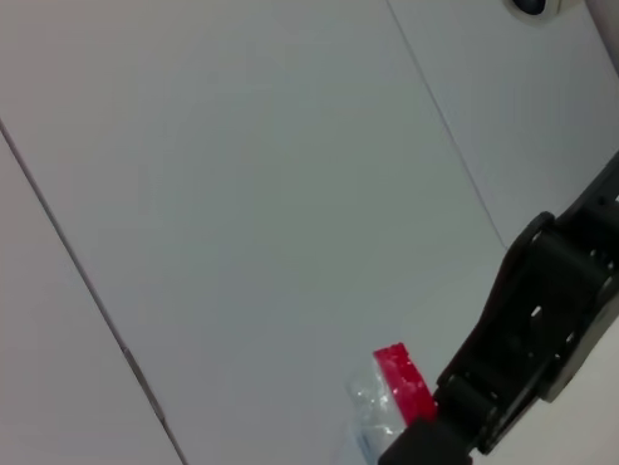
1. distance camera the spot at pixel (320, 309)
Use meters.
0.525 m
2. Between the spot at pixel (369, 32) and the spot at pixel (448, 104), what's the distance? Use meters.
0.114 m
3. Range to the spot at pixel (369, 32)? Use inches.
24.6 in
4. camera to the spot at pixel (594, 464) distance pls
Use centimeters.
53.5 cm
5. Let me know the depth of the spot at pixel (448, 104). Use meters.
0.694 m
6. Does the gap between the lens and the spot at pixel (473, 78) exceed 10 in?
yes
